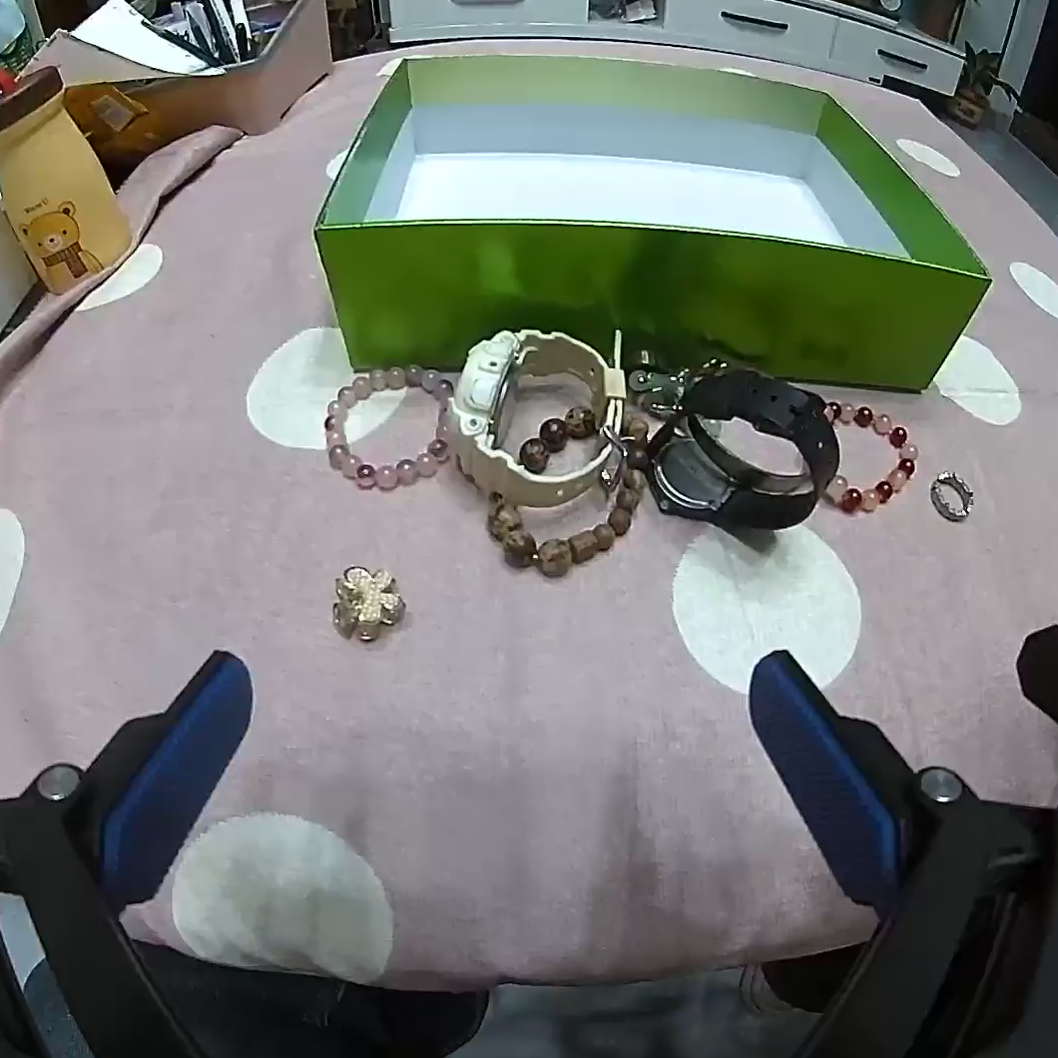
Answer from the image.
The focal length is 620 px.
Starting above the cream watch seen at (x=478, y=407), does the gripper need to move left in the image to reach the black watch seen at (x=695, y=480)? No
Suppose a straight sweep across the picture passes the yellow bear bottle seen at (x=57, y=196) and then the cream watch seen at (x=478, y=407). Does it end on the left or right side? Right
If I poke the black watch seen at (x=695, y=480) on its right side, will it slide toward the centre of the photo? Yes
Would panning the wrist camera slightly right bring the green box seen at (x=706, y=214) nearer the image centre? Yes
